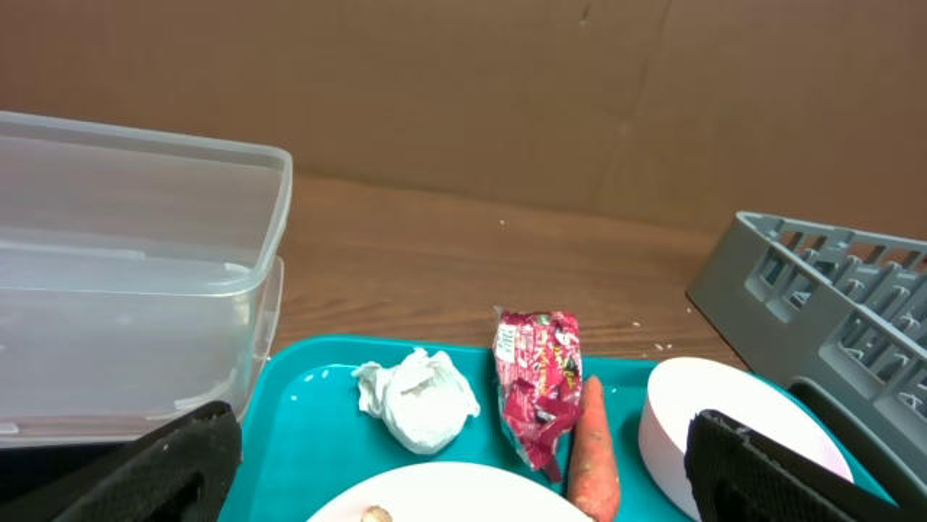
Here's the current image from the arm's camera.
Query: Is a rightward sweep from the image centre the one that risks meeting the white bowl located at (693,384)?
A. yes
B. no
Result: A.
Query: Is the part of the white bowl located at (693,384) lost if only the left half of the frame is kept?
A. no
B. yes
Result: B.
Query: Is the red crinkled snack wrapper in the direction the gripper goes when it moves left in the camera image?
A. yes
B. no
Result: B.
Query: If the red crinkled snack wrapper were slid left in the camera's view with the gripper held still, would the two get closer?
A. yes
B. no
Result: A.
